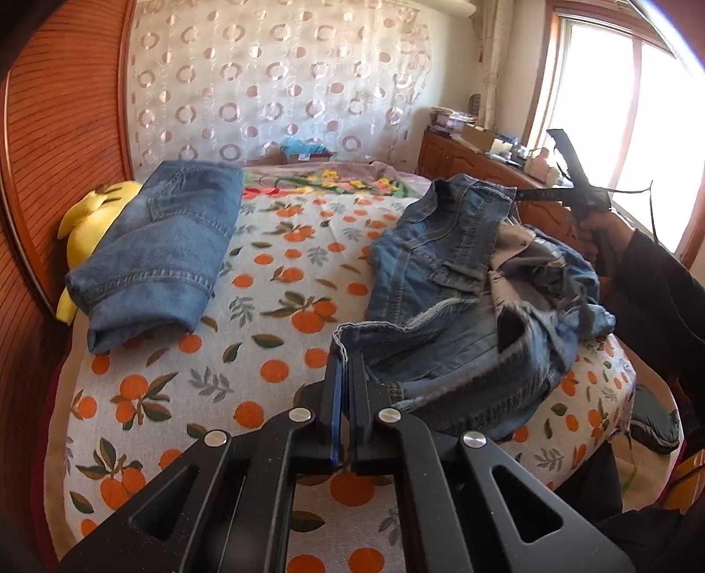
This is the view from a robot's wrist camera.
Say the depth of the bed at x=185, y=388. Measure in mm.
Answer:
170
Which is further off, the surface at x=176, y=106 or the surface at x=185, y=311?
Answer:
surface at x=176, y=106
Determine the distance from the surface at x=309, y=129 to the bed at x=185, y=388. Measure in mm.
Answer:
2074
Depth order question: does the surface at x=506, y=161 come after the surface at x=255, y=444 going away from the camera? (Y/N)
Answer:
Y
checking depth order, the surface at x=559, y=206 or the surface at x=309, y=129 nearer the camera?
Answer:
surface at x=559, y=206
